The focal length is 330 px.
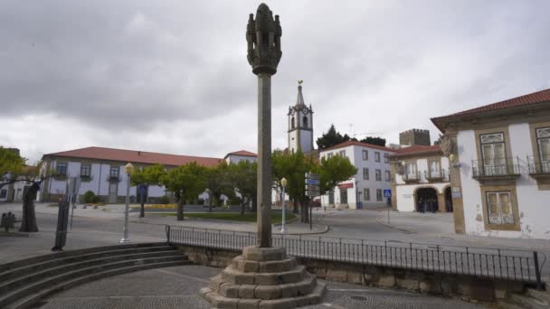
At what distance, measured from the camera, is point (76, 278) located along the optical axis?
934cm

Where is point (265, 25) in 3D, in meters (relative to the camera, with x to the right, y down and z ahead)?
(-0.27, -3.63, 9.20)

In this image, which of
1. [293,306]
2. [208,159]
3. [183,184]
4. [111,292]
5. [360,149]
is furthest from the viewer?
[208,159]

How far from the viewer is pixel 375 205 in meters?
48.4

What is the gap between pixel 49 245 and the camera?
1203 cm

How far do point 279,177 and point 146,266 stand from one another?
1769 centimetres

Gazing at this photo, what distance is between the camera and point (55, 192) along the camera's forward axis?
165 feet

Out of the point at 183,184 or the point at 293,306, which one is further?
the point at 183,184

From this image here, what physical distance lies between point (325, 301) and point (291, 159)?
20591mm

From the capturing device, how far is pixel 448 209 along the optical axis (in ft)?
125

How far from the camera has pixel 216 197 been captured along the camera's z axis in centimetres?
4575

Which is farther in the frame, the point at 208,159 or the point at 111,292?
the point at 208,159

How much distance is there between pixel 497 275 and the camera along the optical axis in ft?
26.2

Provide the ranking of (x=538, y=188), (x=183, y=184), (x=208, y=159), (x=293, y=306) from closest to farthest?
(x=293, y=306)
(x=538, y=188)
(x=183, y=184)
(x=208, y=159)

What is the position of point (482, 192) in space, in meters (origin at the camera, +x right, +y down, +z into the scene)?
(12.18, 2.25, 19.16)

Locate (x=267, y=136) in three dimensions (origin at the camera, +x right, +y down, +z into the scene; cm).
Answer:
(-21, -49, 899)

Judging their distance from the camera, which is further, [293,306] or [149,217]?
[149,217]

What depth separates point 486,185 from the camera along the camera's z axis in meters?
19.1

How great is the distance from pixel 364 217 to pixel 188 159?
43782 mm

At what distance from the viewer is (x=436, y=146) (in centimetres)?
3894

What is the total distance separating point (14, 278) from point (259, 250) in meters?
6.02

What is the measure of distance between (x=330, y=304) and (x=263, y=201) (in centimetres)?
295

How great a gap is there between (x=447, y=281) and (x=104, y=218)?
90.4ft
